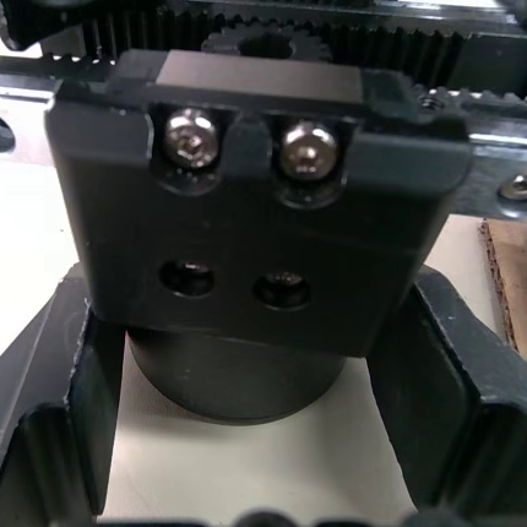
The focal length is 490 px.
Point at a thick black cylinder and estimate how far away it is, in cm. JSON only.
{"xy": [227, 380], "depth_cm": 7.5}
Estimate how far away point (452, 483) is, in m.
0.06
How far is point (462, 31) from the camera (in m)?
0.07
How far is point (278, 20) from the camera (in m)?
0.07
